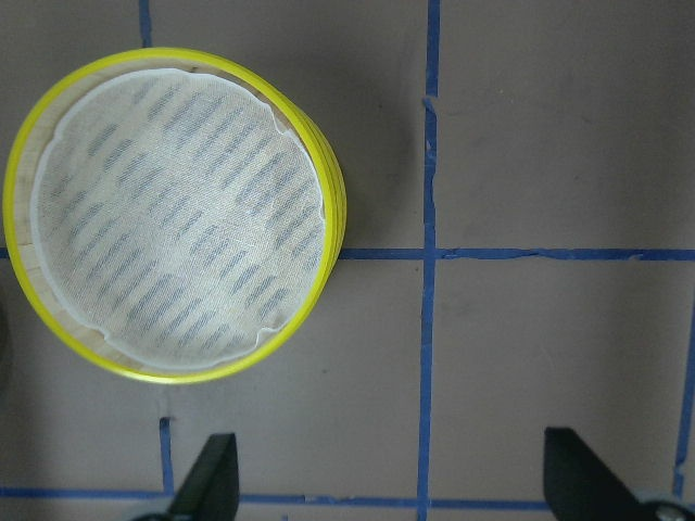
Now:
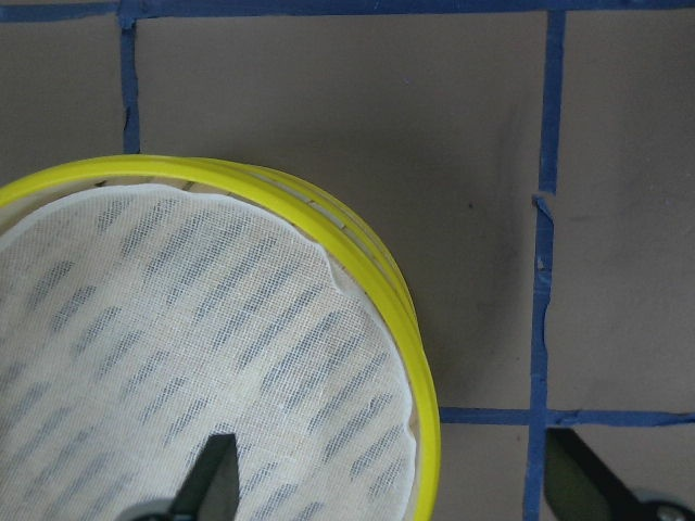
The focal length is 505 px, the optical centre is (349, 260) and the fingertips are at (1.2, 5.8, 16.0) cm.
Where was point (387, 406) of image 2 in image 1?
[313, 211]
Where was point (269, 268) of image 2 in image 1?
[239, 125]
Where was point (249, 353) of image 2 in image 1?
[228, 179]
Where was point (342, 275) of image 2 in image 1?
[283, 125]
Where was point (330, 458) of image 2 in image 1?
[279, 246]
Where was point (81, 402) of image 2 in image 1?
[124, 214]
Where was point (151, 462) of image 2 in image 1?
[168, 250]
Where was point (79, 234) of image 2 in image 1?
[122, 105]
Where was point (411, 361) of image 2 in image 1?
[320, 172]
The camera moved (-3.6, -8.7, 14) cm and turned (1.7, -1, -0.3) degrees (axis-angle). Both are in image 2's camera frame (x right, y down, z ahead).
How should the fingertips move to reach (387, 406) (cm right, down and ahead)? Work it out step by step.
Match in image 1: (313, 211)
Lens distortion: small
Without the rotation = (313, 211) rotated by (-1.7, 1, 0.3) degrees = (322, 226)
Shift in y = 226 - 406 = -180 px
Pixels from centre = 226 - 260 = -34 px
Depth = (focal length * move down - pixels from centre * move ahead) / shift = (505 * (-8.7) - (-34) * 14) / (-180) = (-4393.5 - (-476)) / (-180) = -3917.5 / (-180) = 21.8 cm
Right of the camera = (x - centre x) * depth / focal length = (387 - 349) * 21.8 / 505 = 1.6 cm
Down from the camera = (y - centre y) * depth / focal length = (406 - 260) * 21.8 / 505 = 6.3 cm
Offset = (right, down, depth) - fingertips = (1.6, 6.3, 21.8) - (1.2, 5.8, 16.0) = (0.4, 0.5, 5.8) cm
Between the fingers? no
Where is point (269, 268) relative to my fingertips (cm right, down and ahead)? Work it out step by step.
Match in image 1: (239, 125)
Lens distortion: small
Without the rotation = (239, 125) rotated by (-1.7, 1, 0.3) degrees = (250, 141)
Shift in y = 141 - 268 = -127 px
Pixels from centre = 141 - 260 = -119 px
Depth = (focal length * move down - pixels from centre * move ahead) / shift = (505 * (-8.7) - (-119) * 14) / (-127) = (-4393.5 - (-1666)) / (-127) = -2727.5 / (-127) = 21.5 cm
Right of the camera = (x - centre x) * depth / focal length = (269 - 349) * 21.5 / 505 = -3.4 cm
Down from the camera = (y - centre y) * depth / focal length = (268 - 260) * 21.5 / 505 = 0.3 cm
Offset = (right, down, depth) - fingertips = (-3.4, 0.3, 21.5) - (1.2, 5.8, 16.0) = (-4.6, -5.5, 5.5) cm
Between the fingers? no
